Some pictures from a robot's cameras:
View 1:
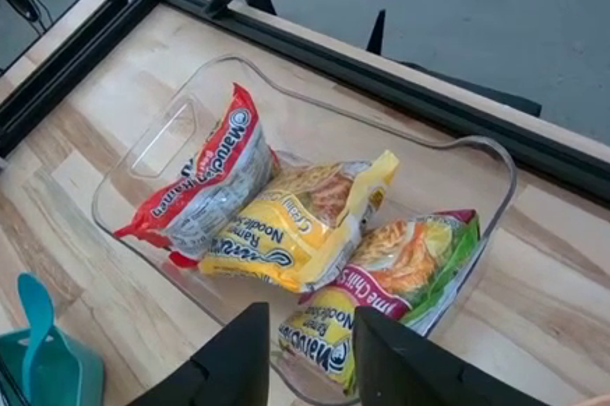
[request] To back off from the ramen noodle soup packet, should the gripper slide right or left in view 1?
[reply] left
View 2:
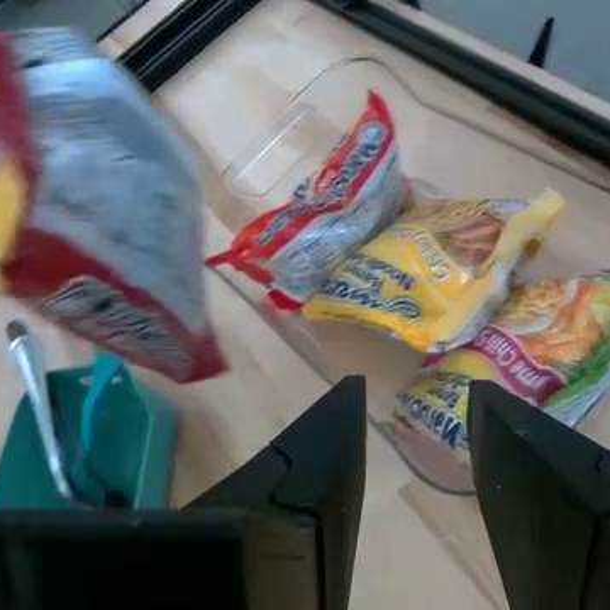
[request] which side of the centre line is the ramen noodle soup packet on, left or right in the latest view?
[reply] right
